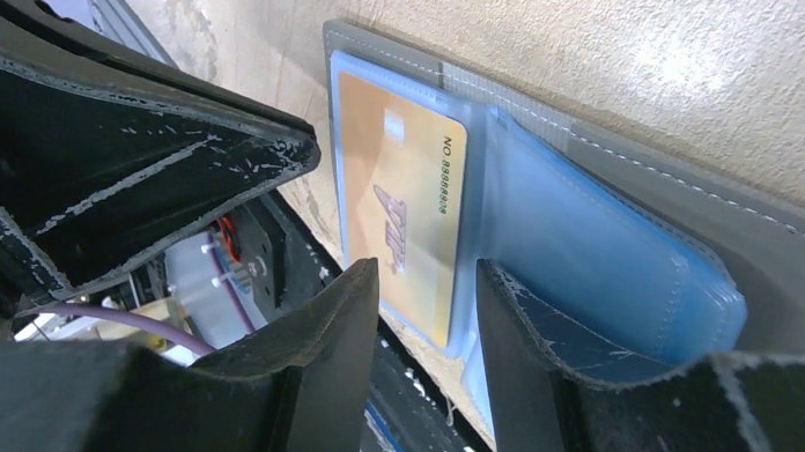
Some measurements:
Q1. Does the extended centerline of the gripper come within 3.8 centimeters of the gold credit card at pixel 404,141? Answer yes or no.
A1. yes

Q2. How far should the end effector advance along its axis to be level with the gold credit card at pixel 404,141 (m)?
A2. Still 0.030 meters.

